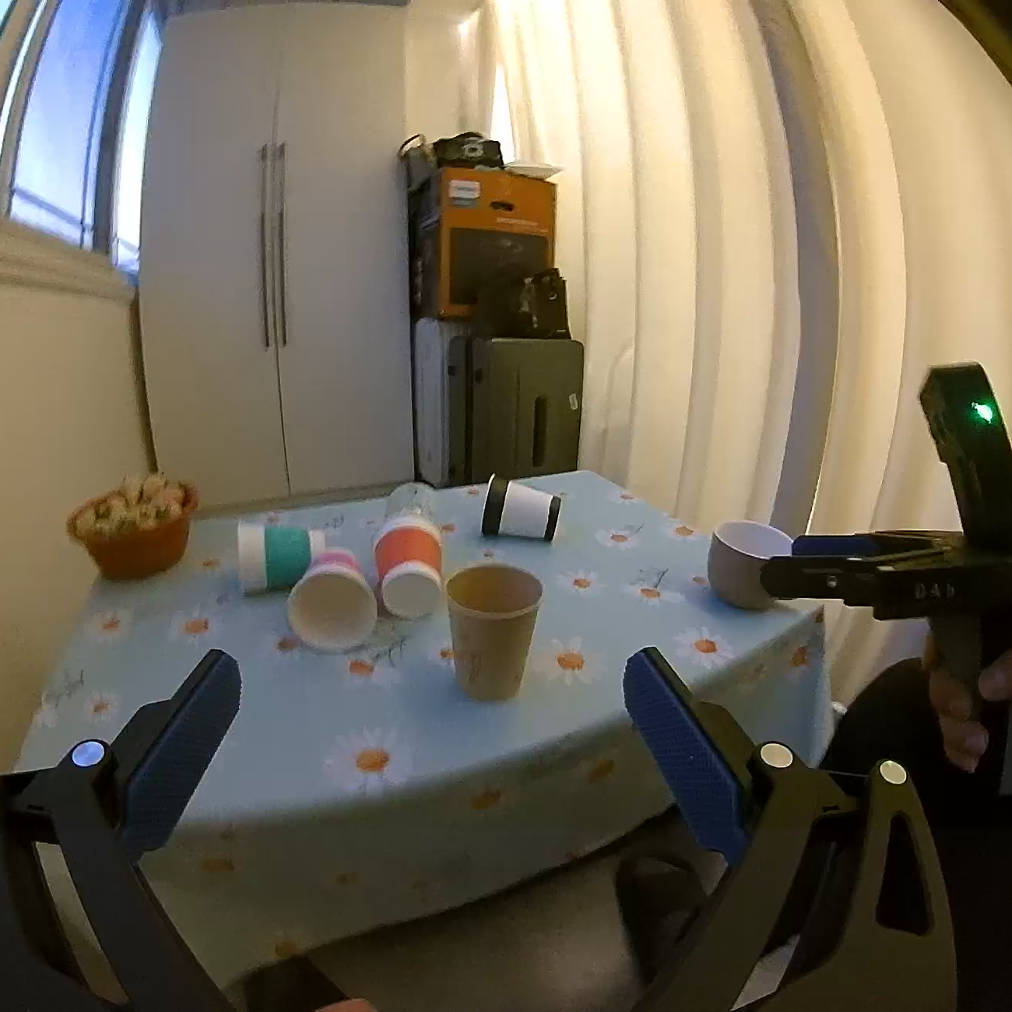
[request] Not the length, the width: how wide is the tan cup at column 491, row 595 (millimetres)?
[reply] 56 mm.
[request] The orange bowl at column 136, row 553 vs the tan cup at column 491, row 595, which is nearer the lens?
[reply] The tan cup.
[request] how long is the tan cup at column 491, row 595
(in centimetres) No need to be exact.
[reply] 10 cm.
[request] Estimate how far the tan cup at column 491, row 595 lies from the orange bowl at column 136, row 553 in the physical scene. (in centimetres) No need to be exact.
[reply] 40 cm.
